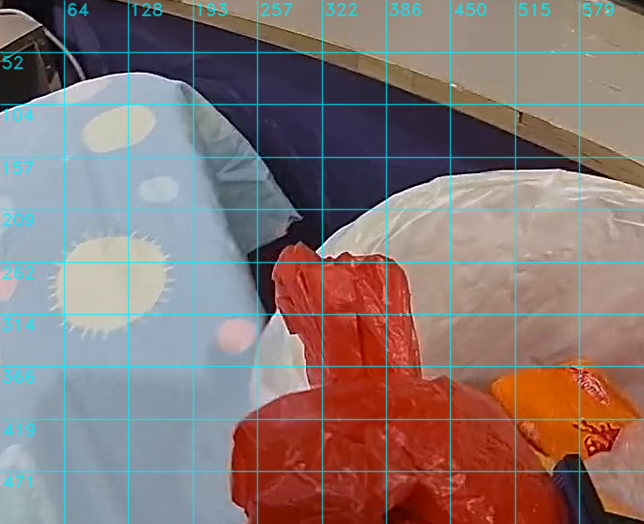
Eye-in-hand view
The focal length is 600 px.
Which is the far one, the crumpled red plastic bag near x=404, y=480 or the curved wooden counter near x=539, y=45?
curved wooden counter
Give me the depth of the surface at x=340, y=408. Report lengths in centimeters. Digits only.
8.4
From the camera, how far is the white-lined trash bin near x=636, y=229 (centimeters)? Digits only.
27.9
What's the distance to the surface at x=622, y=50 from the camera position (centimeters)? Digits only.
35.7
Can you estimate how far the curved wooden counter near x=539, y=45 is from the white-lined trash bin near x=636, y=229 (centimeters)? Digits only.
15.4
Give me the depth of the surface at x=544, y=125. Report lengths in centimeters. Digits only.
30.0
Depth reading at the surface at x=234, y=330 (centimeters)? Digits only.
27.2
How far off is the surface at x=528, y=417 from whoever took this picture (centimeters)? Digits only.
30.0
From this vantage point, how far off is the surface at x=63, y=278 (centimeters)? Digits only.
29.5
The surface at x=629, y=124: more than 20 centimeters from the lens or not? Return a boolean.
true
